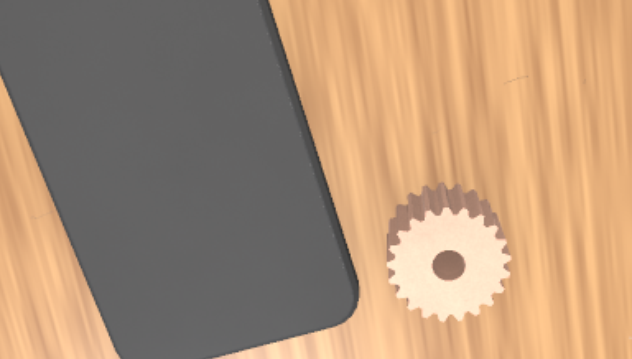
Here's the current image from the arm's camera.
Question: What depth would a depth sensor at the camera report for the phone at pixel (x=147, y=71)?
Options: 24.1 cm | 94.1 cm | 186.1 cm | 47.6 cm
Answer: 24.1 cm

Question: What is the depth value of the gear at pixel (x=450, y=270)?
Options: 53.4 cm | 78.6 cm | 24.6 cm | 36.2 cm
Answer: 24.6 cm

Question: Between the phone at pixel (x=147, y=71) and point (x=73, y=180), how far is it?
Options: 3.9 cm | 5.5 cm | 2.0 cm | 2.8 cm
Answer: 3.9 cm

Question: What's the depth of point (x=272, y=214) in this frame?
Options: 14.6 cm | 5.0 cm | 8.5 cm | 25.1 cm
Answer: 25.1 cm

